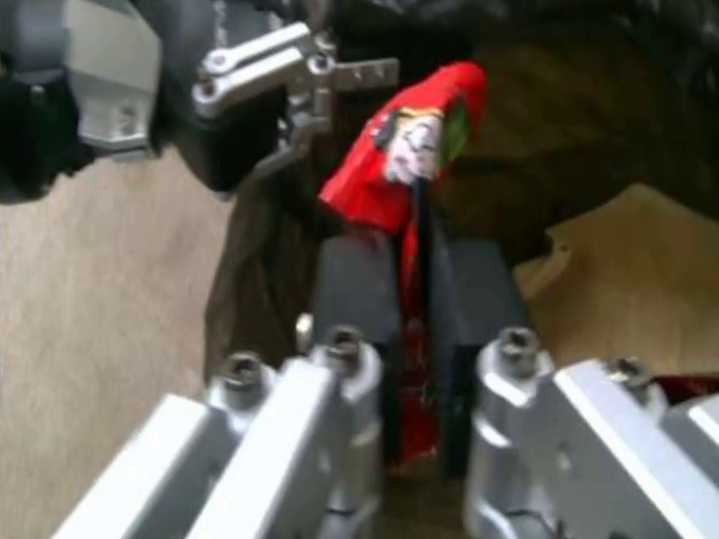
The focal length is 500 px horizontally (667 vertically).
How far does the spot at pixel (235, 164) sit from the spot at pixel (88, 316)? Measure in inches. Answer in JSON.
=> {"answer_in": 30.9}
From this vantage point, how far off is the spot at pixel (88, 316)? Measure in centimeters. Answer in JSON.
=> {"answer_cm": 89.1}
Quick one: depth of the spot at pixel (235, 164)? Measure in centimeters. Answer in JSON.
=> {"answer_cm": 23.9}
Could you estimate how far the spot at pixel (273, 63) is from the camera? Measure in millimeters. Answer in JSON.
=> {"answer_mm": 215}
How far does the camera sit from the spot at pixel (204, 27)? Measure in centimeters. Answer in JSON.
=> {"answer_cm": 22.1}
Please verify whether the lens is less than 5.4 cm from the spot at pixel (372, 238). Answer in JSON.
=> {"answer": false}
